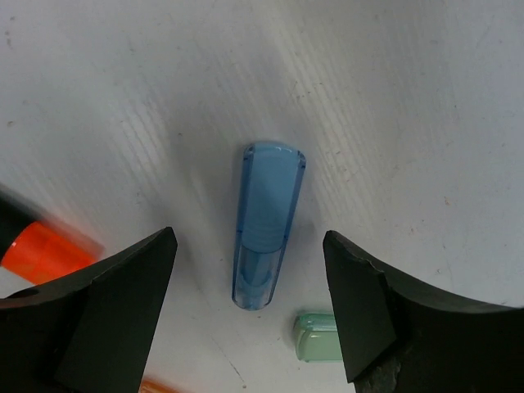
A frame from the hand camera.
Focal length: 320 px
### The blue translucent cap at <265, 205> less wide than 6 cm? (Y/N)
Y.

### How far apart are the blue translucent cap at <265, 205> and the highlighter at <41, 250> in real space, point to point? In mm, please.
103 mm.

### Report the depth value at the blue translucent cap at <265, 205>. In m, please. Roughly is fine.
0.14 m.

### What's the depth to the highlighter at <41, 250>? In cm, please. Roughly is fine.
14 cm.

